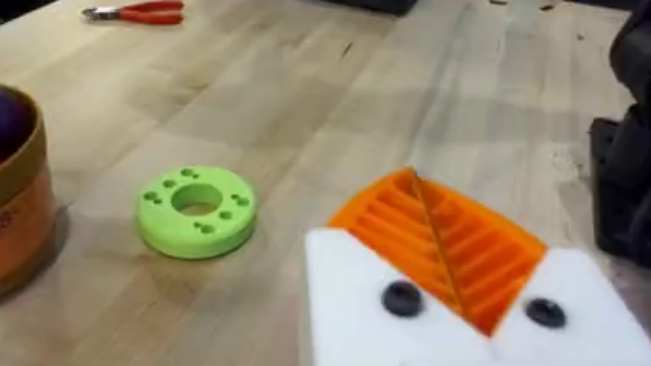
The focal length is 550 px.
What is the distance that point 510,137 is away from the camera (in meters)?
0.550

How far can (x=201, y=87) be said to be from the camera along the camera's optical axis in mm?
581

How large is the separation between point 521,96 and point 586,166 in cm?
12.9

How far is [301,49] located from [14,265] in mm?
442

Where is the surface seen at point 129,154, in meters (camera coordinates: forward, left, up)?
(0.475, 0.173, 0.025)

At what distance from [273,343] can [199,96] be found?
0.313m

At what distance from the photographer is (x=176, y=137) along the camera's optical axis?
50.1 cm

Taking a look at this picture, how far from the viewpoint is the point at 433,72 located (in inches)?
25.78

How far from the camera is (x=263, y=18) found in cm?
74.7

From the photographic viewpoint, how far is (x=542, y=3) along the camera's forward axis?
0.879 meters

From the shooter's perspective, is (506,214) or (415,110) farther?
(415,110)

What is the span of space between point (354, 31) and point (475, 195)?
0.349 meters

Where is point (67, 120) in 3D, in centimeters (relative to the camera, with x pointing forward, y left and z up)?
(50.9, 24.7, 5.9)

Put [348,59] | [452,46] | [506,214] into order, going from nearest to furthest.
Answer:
[506,214] → [348,59] → [452,46]

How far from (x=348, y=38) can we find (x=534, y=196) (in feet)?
1.115

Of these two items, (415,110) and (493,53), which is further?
(493,53)

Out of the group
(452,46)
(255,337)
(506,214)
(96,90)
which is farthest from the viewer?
(452,46)

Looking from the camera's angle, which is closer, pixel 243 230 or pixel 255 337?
pixel 255 337

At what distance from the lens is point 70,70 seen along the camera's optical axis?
23.21 inches

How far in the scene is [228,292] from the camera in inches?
14.32

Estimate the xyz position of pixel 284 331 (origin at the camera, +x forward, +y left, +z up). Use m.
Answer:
(0.343, 0.026, -0.092)

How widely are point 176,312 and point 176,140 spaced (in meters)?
0.199

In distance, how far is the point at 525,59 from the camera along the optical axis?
2.305 feet
